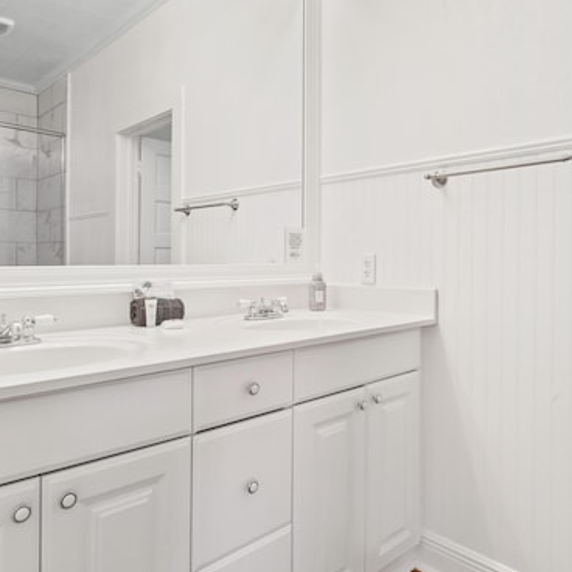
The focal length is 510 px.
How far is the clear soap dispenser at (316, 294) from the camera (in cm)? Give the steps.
Edges: (317, 272), (317, 311)
True span ~ 15.6 cm
Apparent span = 311 - 272 = 39 px
Depth = focal length * true span / apparent span = 510 * 15.6 / 39 = 204.0 cm
